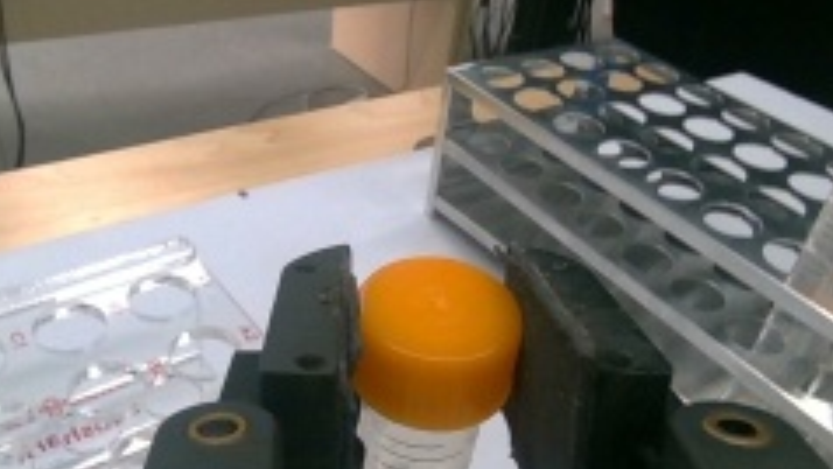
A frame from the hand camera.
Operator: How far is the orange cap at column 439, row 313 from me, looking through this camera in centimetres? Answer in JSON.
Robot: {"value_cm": 9.1}
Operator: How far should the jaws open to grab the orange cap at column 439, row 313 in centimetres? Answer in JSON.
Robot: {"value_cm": 1.8}
